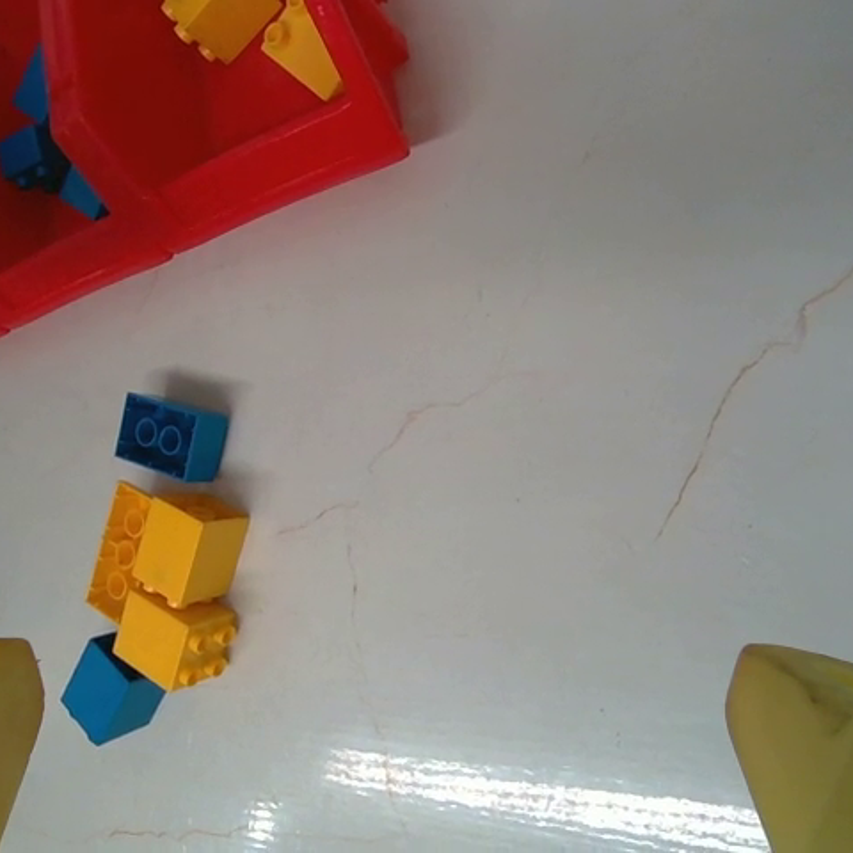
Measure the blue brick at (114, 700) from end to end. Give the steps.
True size ≈ 4.2 cm
Endpoints: (80, 662), (137, 727)
Apparent size = √((137 - 80)² + (727 - 662)²) = 86 px
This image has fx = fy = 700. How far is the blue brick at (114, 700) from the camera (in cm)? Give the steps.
Distance from the camera = focal length × true size / apparent size = 700 × 4.2 / 86 = 34.2 cm
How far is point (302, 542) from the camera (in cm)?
30.6
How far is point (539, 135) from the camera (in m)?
0.264
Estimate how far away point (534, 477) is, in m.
0.258
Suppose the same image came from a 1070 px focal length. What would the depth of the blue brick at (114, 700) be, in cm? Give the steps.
Distance from the camera = focal length × true size / apparent size = 1070 × 4.2 / 86 = 52.3 cm
